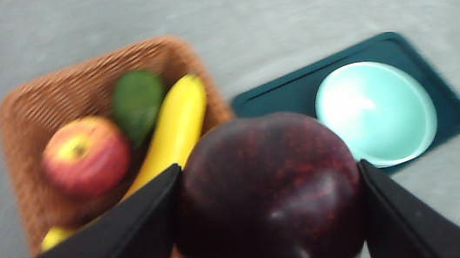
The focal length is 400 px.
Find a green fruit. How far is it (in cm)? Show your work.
Location: (138, 102)
Edges: (125, 134), (146, 70)
Span in pixels = sqrt((146 - 125)^2 + (134 - 70)^2) = 67 px
Real span: about 6.9 cm
Depth = focal length * real span / span in pixels = 400 * 6.9 / 67 = 41.2 cm
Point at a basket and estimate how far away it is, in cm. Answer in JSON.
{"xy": [37, 121], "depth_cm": 39.5}
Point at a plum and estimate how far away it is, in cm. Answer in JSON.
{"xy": [272, 200], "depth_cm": 9.9}
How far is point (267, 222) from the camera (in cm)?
9.7
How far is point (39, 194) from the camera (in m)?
0.345
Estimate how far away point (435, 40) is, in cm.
55.7
